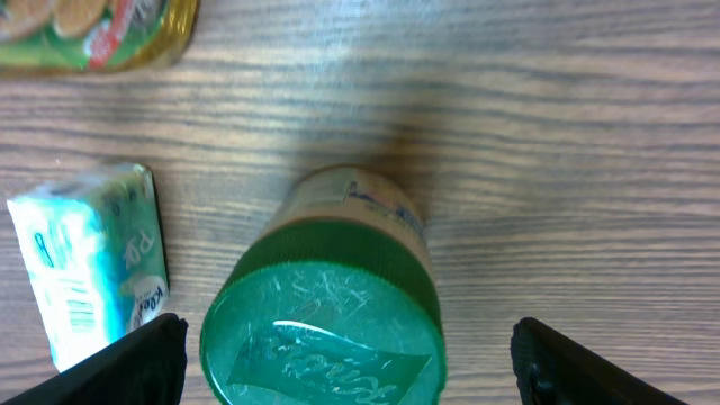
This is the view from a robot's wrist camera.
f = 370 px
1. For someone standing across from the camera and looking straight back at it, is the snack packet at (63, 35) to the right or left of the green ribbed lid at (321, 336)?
right
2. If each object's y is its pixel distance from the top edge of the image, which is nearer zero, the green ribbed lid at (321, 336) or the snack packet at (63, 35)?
the snack packet
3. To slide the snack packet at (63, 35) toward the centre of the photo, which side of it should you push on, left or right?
left
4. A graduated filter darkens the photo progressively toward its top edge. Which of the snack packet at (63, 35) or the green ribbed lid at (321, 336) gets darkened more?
the snack packet
